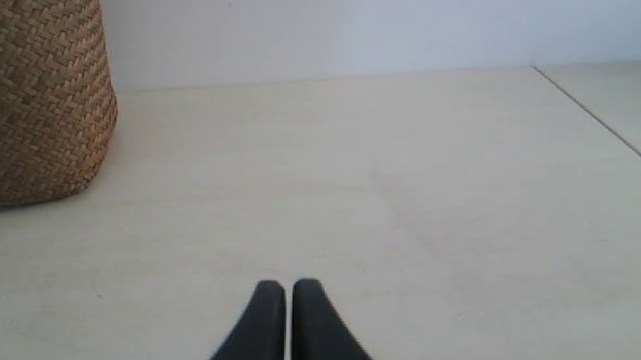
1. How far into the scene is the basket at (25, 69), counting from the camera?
410 millimeters
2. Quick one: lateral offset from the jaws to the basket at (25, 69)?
left: 200 millimeters
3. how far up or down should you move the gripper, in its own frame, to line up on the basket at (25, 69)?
up: 4 millimeters
